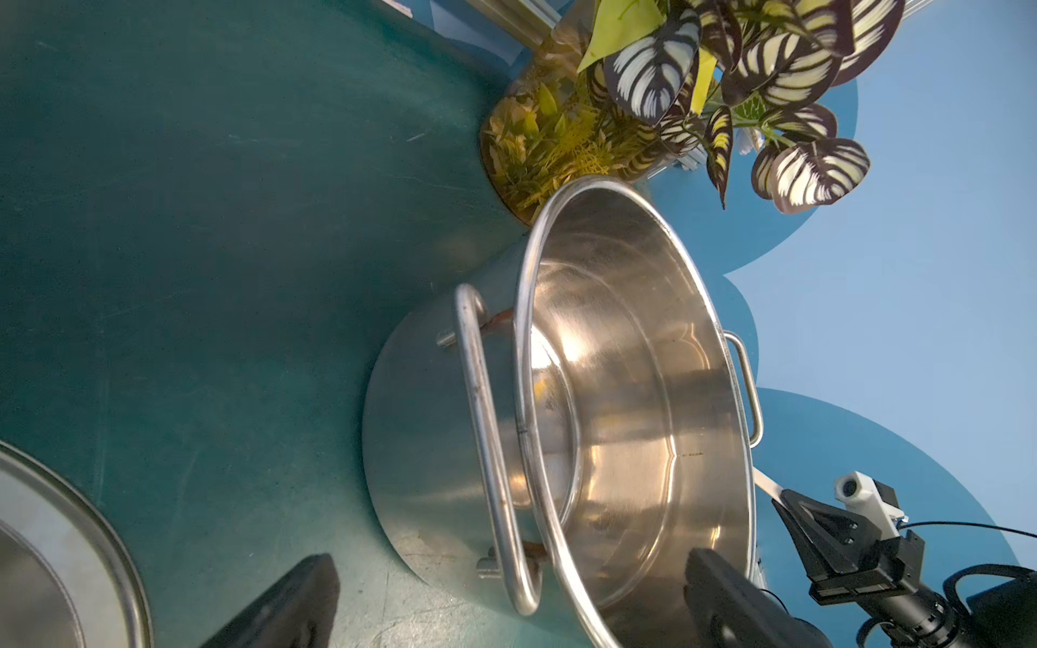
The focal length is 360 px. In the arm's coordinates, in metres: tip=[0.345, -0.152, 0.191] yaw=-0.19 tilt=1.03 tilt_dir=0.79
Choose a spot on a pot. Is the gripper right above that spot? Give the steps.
Pot: at (603, 473)
Where the gripper would land: (314, 505)
Offset right in the picture ~ 0.238 m
Offset up in the picture ~ 0.014 m
Picture right, in the arm's axes = (cos(yaw), sin(yaw)) = (cos(-0.19), sin(-0.19)) = (0.982, -0.189)
Picture up, in the arm's axes = (-sin(yaw), cos(yaw)) = (0.189, 0.982)
Move = offset right * picture right + offset up * picture up = 0.238 * (0.982, -0.189) + 0.014 * (0.189, 0.982) = (0.236, -0.031) m
Target = tip + move = (0.345, -0.152) + (0.236, -0.031) = (0.581, -0.183) m
Length of the move = sqrt(0.236**2 + (-0.031)**2) = 0.238 m
Lined up (within 0.02 m)? 0.238 >= 0.02, so no
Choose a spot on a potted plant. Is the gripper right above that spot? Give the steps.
Potted plant: at (646, 77)
Where the gripper would land: (314, 505)
Offset right in the picture ~ 0.100 m
Offset up in the picture ~ 0.232 m
Picture right, in the arm's axes = (cos(yaw), sin(yaw)) = (cos(-0.19), sin(-0.19)) = (0.982, -0.189)
Picture up, in the arm's axes = (-sin(yaw), cos(yaw)) = (0.189, 0.982)
Move = offset right * picture right + offset up * picture up = 0.100 * (0.982, -0.189) + 0.232 * (0.189, 0.982) = (0.142, 0.209) m
Target = tip + move = (0.345, -0.152) + (0.142, 0.209) = (0.487, 0.057) m
Length of the move = sqrt(0.142**2 + 0.209**2) = 0.253 m
Lined up (within 0.02 m)? 0.253 >= 0.02, so no
